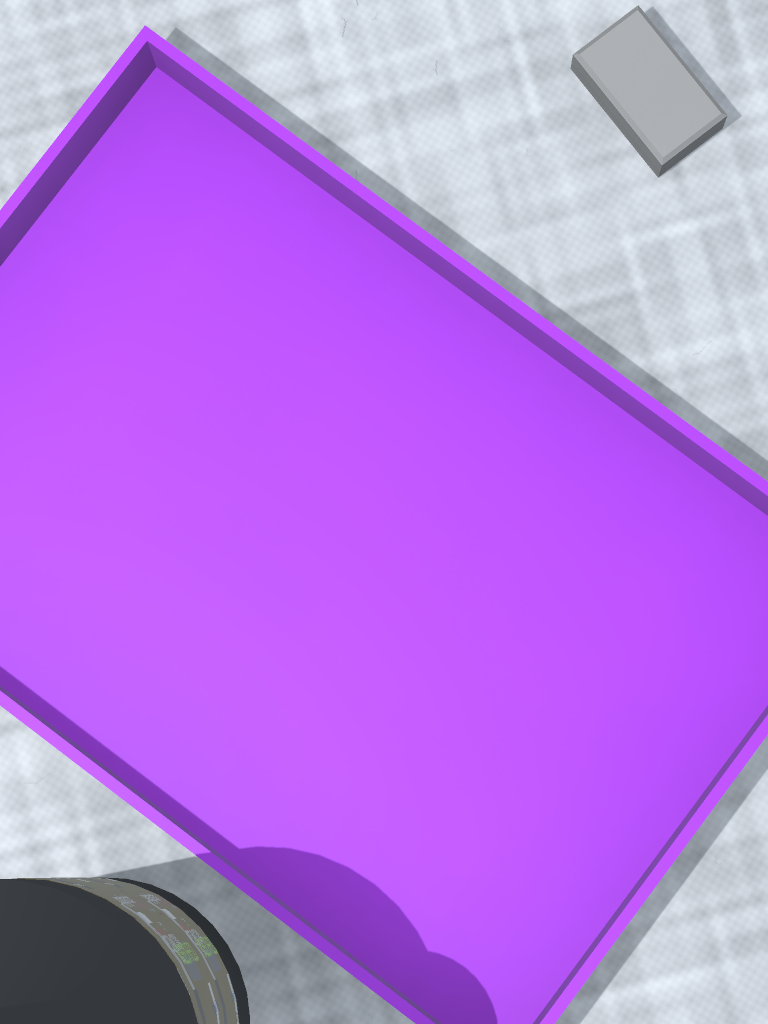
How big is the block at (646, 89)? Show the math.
Real size ≈ 3.9 cm
Edge pixels: (602, 33), (694, 149)
Apparent size = √((694 - 602)² + (149 - 33)²) = 148 px
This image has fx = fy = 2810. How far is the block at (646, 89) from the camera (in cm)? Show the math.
Depth = focal length × real size / apparent size = 2810 × 3.9 / 148 = 74.0 cm
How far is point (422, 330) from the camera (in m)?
0.753
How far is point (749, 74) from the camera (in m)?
0.763
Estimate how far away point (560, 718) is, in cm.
73.9
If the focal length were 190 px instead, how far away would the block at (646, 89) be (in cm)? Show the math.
Depth = focal length × real size / apparent size = 190 × 3.9 / 148 = 5.0 cm
